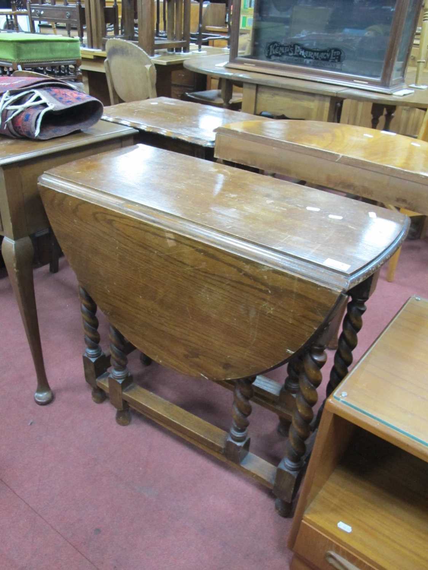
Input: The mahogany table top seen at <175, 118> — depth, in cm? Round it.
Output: 256 cm
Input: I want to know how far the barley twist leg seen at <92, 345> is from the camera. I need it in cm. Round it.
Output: 218 cm
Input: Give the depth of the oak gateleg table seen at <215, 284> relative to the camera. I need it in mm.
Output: 1663 mm
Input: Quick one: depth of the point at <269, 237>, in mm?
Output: 1627 mm
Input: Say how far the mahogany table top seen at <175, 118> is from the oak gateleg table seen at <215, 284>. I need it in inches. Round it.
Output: 43 in
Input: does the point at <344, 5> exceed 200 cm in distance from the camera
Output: Yes
